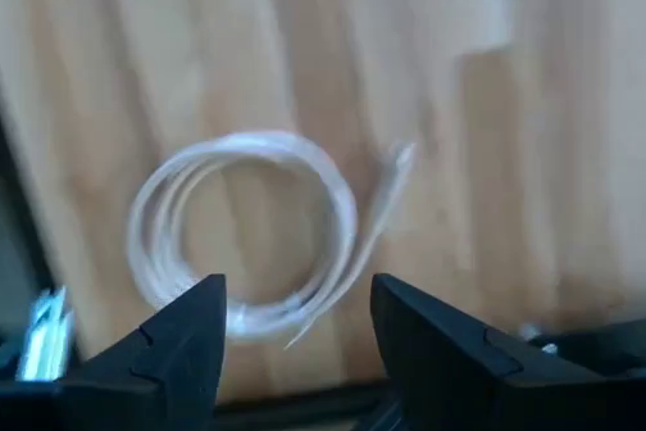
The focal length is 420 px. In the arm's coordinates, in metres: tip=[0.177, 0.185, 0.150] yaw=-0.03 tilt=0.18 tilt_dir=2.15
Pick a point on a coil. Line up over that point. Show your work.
Coil: pixel (246, 231)
Where the gripper would land: (308, 194)
Offset right in the picture ≈ -0.041 m
Offset up in the picture ≈ -0.025 m
Picture right, in the arm's axes = (cos(yaw), sin(yaw)) = (cos(-0.03), sin(-0.03)) = (1.000, -0.030)
Picture up, in the arm's axes = (-sin(yaw), cos(yaw)) = (0.030, 1.000)
Move = offset right × picture right + offset up × picture up = -0.041 × (1.000, -0.030) + (-0.025) × (0.030, 1.000) = (-0.042, -0.024) m
Goal = tip + move = (0.177, 0.185) + (-0.042, -0.024) = (0.135, 0.161) m
Distance to move = √((-0.042)² + (-0.024)²) = 0.048 m
Lined up to begin with (within 0.02 m)? 0.048 ≥ 0.02, so no
